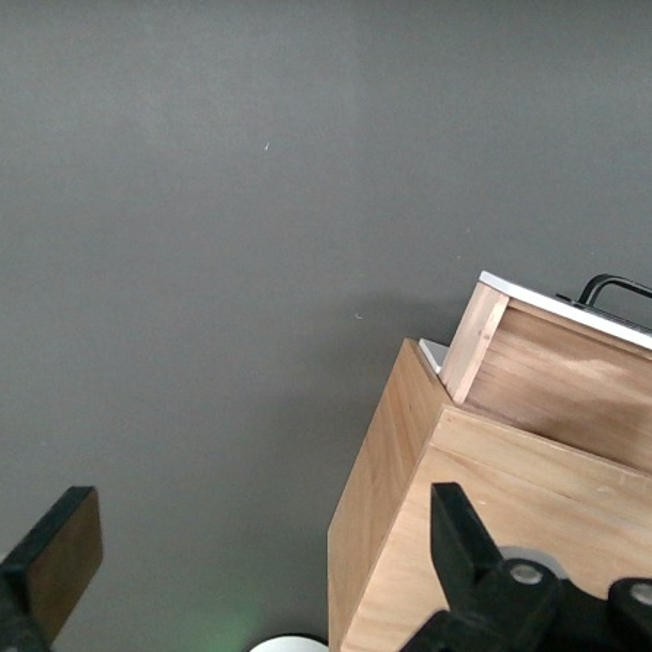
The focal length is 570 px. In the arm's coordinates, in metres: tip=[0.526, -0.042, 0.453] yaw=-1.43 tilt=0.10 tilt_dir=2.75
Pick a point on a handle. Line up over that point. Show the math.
Handle: pixel (592, 294)
Spot straight below the gripper: (315, 290)
Gap right in the image ≈ 0.230 m
Gap up in the image ≈ 0.015 m
Image right, in the arm's axes = (cos(yaw), sin(yaw)) = (cos(-1.43), sin(-1.43)) = (0.140, -0.990)
Image up, in the arm's axes = (-sin(yaw), cos(yaw)) = (0.990, 0.140)
Move = gap right · image right + gap up · image up = 0.230 · (0.140, -0.990) + 0.015 · (0.990, 0.140) = (0.047, -0.226) m
New position = tip + move = (0.526, -0.042) + (0.047, -0.226) = (0.573, -0.268) m
Distance to move = √(0.047² + (-0.226)²) = 0.231 m
Lined up before moving (within 0.02 m)? 0.231 ≥ 0.02, so no
